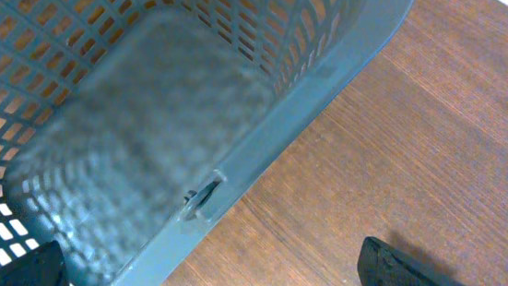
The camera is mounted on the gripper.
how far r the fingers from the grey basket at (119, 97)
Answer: The gap is 35.8 cm.
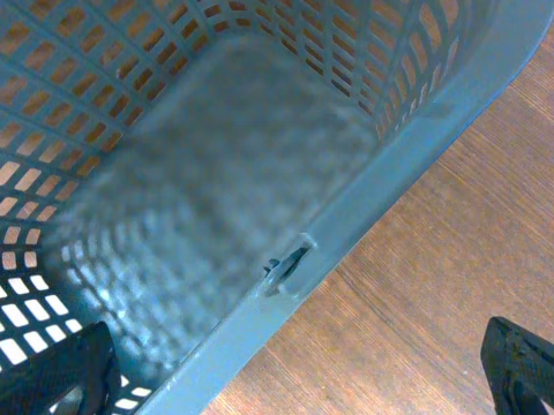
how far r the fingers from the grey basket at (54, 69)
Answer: The gap is 30.9 cm.
